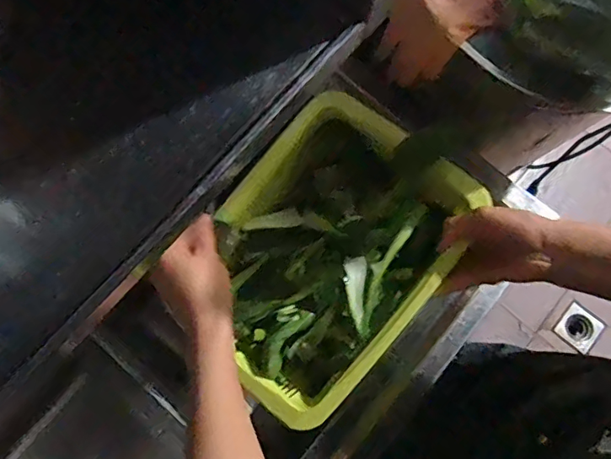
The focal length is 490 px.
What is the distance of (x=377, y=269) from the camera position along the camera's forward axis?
0.527 m

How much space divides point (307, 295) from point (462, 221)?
0.179 meters

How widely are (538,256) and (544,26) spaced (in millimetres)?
207

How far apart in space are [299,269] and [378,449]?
0.748 feet

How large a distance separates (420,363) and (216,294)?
289 millimetres

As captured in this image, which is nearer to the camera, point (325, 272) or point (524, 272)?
point (524, 272)

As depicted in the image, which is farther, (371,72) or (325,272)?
(371,72)

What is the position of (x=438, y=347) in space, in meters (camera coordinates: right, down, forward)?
(0.162, 0.143, 0.604)

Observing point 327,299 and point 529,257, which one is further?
point 327,299

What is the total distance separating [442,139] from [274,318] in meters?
0.330

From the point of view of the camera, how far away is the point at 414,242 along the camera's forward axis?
1.746 ft

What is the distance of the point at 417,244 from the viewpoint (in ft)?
1.747

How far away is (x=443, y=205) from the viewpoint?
1.729ft

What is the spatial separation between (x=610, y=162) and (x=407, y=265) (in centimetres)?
144.0

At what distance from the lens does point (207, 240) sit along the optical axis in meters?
0.489

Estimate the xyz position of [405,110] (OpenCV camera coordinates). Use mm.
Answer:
(134, -160, 662)

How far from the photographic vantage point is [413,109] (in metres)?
0.659

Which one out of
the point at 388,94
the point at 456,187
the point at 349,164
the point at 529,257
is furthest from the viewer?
the point at 388,94

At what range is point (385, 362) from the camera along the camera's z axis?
1.978 ft

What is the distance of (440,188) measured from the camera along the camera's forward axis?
524mm

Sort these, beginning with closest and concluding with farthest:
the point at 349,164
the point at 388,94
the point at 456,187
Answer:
the point at 456,187, the point at 349,164, the point at 388,94

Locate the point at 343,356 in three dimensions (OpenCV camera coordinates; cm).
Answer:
(3.9, 13.2, 51.1)

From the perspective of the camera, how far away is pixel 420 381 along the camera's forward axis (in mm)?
597
